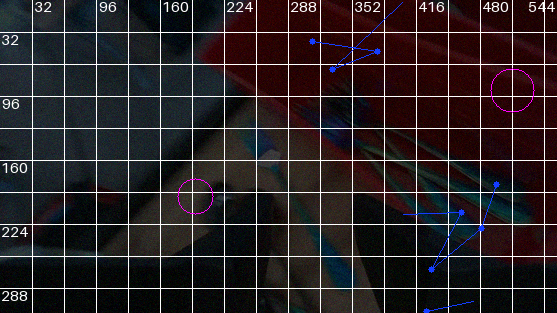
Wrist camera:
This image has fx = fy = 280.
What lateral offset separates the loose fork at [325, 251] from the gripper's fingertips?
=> Right: 0.028 meters
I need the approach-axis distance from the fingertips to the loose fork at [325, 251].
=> 0.109 meters
